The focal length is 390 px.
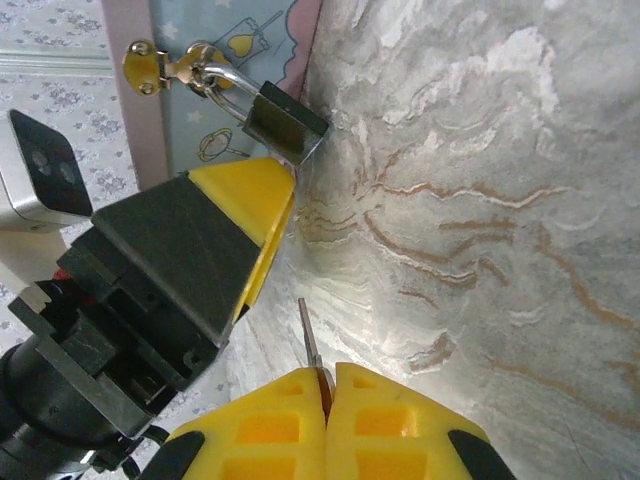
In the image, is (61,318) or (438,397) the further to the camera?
(61,318)

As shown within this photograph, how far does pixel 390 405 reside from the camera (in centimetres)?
7.2

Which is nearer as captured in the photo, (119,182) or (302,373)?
(302,373)

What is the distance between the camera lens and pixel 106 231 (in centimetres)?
12.5

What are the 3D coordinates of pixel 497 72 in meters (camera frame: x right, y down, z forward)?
(0.034, -0.032, 0.074)

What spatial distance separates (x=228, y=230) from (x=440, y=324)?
0.074 metres

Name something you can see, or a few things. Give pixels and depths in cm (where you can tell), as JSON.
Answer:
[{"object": "padlock", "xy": [287, 126], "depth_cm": 14.8}, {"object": "tin", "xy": [165, 130], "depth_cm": 16.5}, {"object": "key", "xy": [308, 339]}]

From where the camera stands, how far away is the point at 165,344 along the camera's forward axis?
0.134 meters

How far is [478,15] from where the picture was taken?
77 millimetres

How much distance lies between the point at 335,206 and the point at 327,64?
0.175 feet

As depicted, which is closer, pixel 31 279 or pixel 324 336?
pixel 31 279

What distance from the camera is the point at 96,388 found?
12.0cm

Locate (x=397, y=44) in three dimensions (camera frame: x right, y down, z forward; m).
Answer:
(0.020, -0.052, 0.103)

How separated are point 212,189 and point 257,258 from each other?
2.8cm

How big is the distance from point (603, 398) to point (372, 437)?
0.038 m

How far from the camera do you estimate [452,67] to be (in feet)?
0.279

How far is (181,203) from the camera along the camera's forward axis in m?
0.130

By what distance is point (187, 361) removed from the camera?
0.131 m
